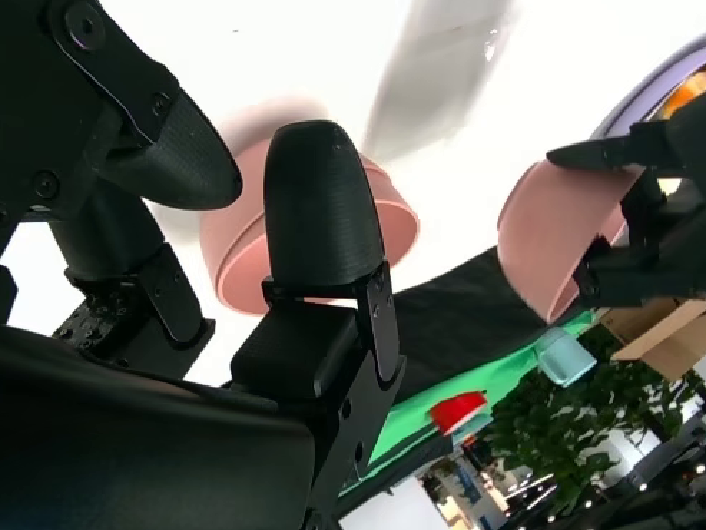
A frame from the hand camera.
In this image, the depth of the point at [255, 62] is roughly 11.2 inches.
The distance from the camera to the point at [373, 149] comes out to 16.4 inches.
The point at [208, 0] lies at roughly 9.5 inches from the camera.
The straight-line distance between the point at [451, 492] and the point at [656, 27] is 183.4 inches.
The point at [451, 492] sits 183.5 inches from the camera.
